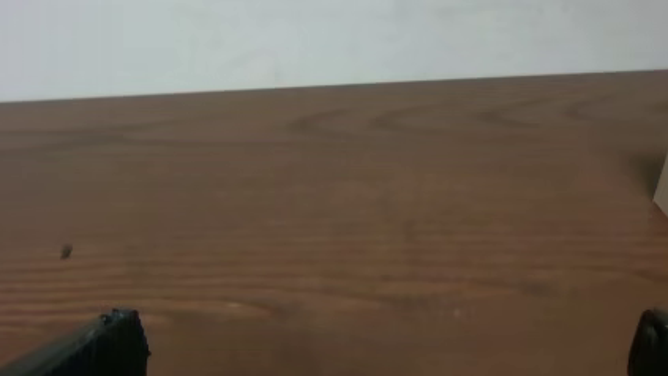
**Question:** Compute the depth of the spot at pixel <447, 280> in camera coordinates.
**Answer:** 33.7 centimeters

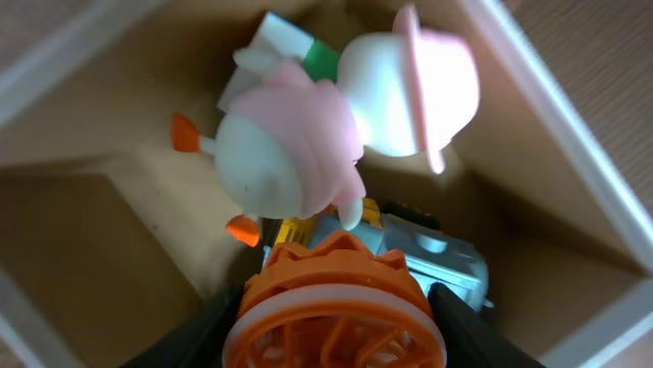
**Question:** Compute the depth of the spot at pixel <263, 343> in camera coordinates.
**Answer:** 7.5 centimeters

